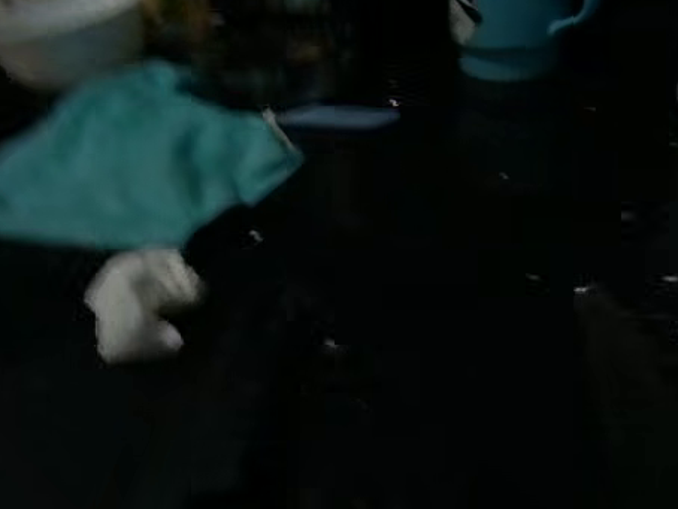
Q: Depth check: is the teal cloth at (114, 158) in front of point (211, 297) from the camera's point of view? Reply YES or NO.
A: NO.
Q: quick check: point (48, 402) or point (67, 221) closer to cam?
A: Point (48, 402).
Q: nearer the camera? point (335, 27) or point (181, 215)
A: Point (181, 215).
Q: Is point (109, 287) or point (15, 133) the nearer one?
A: Point (109, 287).
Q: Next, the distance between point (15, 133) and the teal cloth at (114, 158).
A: 13.7 cm.
